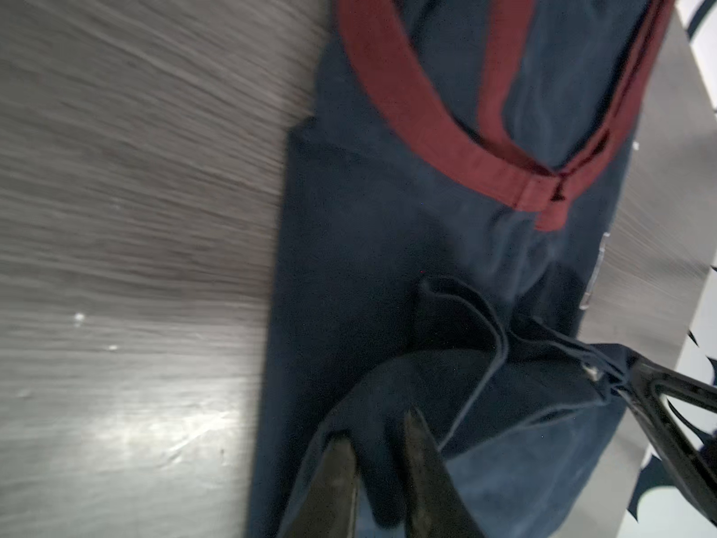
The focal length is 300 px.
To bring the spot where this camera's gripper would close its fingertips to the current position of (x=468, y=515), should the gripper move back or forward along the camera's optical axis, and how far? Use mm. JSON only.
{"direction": "back", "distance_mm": 38}

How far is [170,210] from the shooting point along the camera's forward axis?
0.099 metres

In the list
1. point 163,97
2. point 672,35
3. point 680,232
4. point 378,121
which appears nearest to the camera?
point 163,97

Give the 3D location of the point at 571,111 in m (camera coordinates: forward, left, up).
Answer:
(0.177, -0.131, 0.090)

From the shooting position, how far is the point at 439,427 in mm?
103

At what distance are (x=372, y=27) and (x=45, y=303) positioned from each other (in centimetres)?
13.3

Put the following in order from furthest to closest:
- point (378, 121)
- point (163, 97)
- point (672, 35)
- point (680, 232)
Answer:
1. point (680, 232)
2. point (672, 35)
3. point (378, 121)
4. point (163, 97)

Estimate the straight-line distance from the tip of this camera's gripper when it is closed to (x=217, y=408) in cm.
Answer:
6.4

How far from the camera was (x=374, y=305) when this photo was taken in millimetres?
137

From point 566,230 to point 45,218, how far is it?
257 mm

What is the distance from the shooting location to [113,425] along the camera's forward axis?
4.15 inches

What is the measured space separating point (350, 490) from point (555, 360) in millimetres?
144

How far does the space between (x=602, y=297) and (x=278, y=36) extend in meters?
0.330

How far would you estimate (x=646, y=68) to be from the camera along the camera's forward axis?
0.205m

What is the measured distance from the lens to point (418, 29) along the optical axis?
11.6 centimetres

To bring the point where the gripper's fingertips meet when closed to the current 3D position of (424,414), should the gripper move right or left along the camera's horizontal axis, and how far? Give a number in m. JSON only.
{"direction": "right", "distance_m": 0.018}

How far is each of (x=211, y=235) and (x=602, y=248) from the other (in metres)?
0.264

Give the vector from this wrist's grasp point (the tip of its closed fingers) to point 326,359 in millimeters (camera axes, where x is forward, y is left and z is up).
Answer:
(38, 18, 11)

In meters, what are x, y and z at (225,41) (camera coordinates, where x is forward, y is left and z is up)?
(0.095, 0.042, 0.067)

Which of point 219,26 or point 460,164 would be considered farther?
point 460,164

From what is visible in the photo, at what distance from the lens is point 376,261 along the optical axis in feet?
0.430

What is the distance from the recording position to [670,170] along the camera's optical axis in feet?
0.998

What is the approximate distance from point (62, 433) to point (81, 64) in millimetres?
102

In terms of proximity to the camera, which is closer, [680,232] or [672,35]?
[672,35]

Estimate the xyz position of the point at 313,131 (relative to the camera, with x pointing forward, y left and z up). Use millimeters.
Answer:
(110, 16, 47)

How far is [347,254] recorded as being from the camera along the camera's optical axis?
0.410ft

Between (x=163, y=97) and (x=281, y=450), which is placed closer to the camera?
(x=163, y=97)
